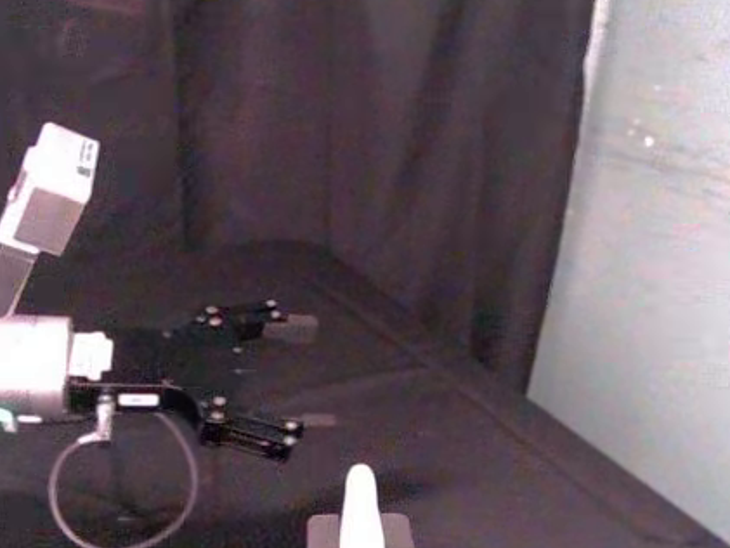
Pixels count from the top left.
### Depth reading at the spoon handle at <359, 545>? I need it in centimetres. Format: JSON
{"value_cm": 13.5}

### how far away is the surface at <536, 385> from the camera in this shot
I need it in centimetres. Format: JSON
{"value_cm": 103.2}

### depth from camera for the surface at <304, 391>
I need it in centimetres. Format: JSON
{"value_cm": 60.0}

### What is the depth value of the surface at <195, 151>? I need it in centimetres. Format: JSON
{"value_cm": 81.5}

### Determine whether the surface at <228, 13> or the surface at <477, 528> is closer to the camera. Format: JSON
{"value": "surface at <477, 528>"}

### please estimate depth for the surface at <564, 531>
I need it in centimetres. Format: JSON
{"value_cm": 47.4}

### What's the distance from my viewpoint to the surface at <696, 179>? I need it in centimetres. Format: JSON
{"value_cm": 78.7}

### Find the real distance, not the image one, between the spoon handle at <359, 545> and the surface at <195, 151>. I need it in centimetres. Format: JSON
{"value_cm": 73.9}

